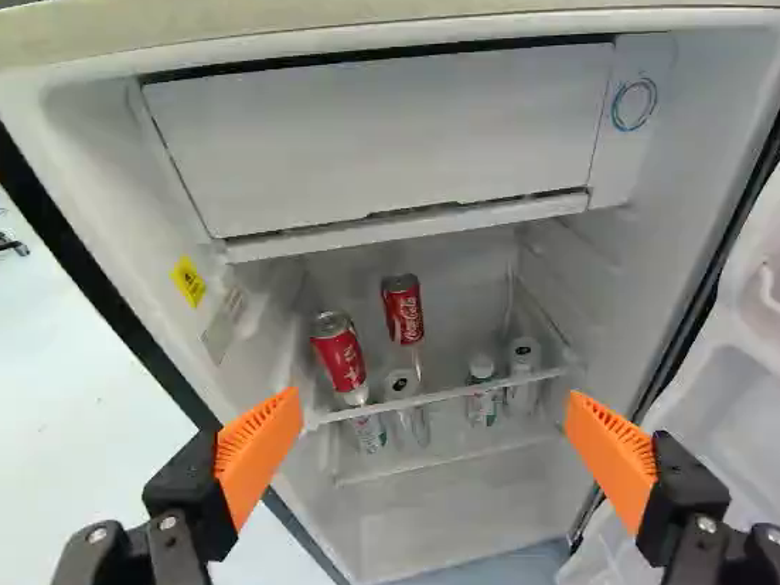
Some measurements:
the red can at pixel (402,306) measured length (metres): 0.11
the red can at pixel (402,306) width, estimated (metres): 0.05
